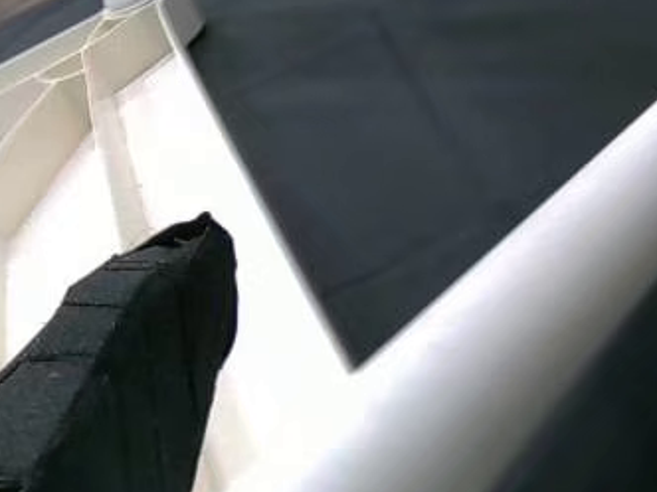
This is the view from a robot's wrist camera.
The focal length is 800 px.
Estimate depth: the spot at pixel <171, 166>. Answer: ~383 mm
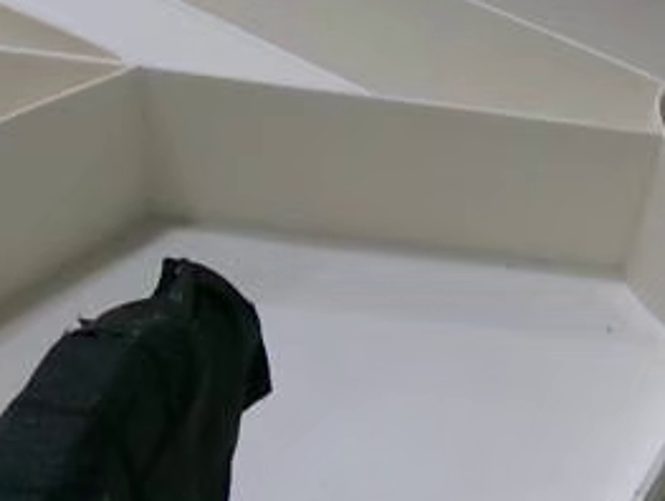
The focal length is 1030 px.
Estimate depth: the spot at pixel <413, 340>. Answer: ~200 mm
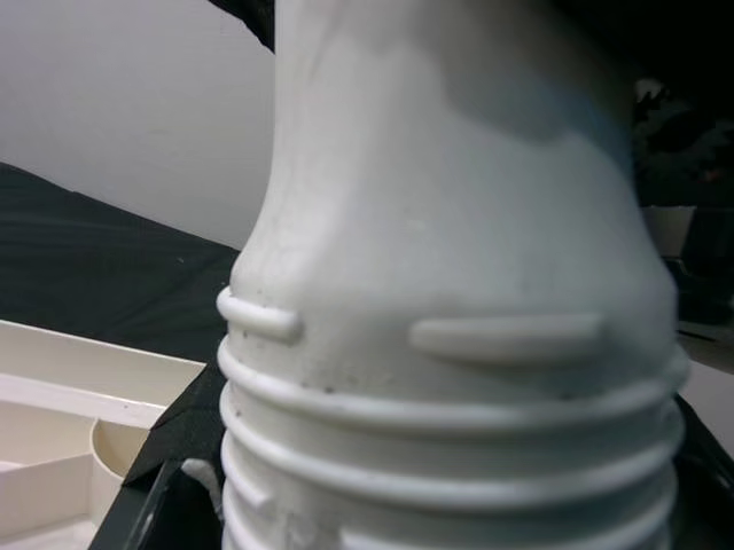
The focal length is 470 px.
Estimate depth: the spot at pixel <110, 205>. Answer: ~589 mm
